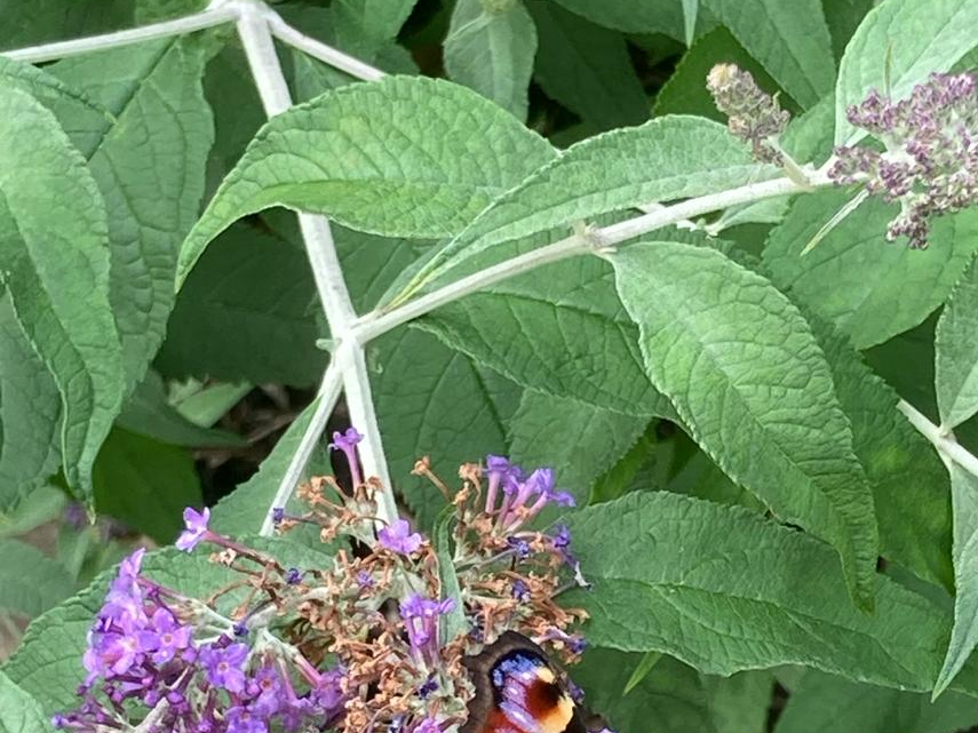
Q: Now find how far the green leaf located at (753, 598) is from the pale green stem located at (581, 247). (in cm) Number only.
A: 5.7
Q: Is the pale green stem located at (581, 247) in excess of 24 centimetres from the lens?
A: Yes
Q: What's the spatial distance between the spot at pixel (7, 355) and the spot at pixel (241, 254), in cm? Number only.
A: 10.5
Q: distance camera the green leaf located at (753, 598)
(in cm) Number only.
A: 37.3
Q: Give me the range from the camera to the spot at pixel (241, 254). (in cm) Number only.
A: 53.8
Q: Let me know whether the spot at pixel (668, 168) is farther from the camera than 20 centimetres.
A: Yes
